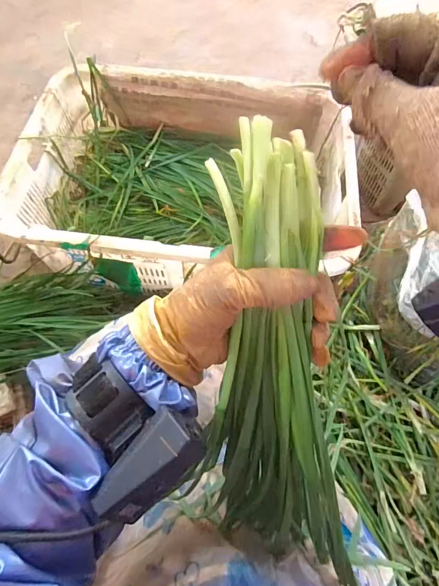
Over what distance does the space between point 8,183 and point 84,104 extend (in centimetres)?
30.8

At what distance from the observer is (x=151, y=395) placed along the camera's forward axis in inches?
9.48

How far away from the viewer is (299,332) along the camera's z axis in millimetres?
247

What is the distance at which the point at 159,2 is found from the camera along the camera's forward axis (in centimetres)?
148.9

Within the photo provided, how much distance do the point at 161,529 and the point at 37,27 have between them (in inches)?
69.75

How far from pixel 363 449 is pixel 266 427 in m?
0.409

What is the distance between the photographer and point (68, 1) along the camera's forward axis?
4.832 feet

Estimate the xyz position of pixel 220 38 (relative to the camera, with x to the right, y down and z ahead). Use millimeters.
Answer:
(5, -1067, 1491)

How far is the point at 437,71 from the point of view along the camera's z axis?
0.583 feet

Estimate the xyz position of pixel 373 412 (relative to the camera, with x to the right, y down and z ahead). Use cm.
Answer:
(26.1, 20.0, 62.4)

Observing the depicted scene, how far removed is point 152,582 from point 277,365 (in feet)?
0.684

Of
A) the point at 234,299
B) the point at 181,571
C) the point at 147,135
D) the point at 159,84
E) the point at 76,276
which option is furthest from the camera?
the point at 147,135

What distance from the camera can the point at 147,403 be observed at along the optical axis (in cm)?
24.3

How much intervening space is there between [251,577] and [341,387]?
14.65 inches

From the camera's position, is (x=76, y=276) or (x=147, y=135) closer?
(x=76, y=276)

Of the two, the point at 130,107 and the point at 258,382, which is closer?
the point at 258,382

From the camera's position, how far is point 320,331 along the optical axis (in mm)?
249

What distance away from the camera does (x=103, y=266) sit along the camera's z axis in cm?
73.5

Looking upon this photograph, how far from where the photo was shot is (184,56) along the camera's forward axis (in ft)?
4.653

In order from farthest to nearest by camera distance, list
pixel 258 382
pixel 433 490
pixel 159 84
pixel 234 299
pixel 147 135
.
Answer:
pixel 147 135
pixel 159 84
pixel 433 490
pixel 258 382
pixel 234 299

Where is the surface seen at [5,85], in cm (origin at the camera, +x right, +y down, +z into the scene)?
(-75.8, -73.7, 130.6)

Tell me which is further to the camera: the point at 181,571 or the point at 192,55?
the point at 192,55

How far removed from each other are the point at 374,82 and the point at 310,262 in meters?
0.113
